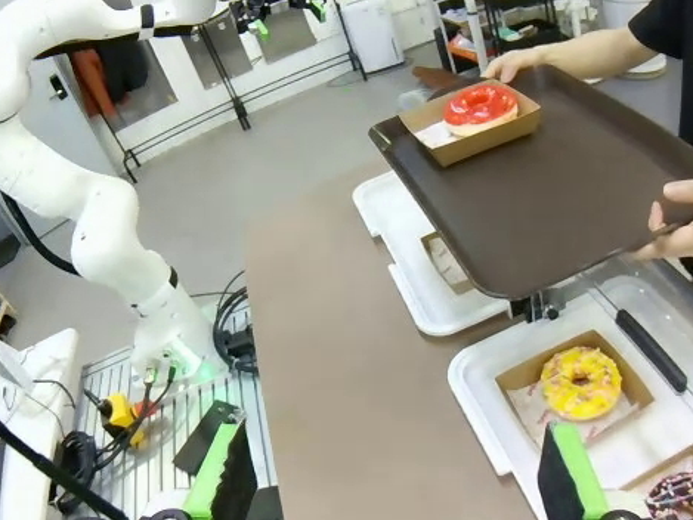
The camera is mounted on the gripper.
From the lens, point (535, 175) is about 55.7 centimetres away.
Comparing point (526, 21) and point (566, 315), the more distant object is point (526, 21).
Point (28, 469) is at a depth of 90.9 centimetres.
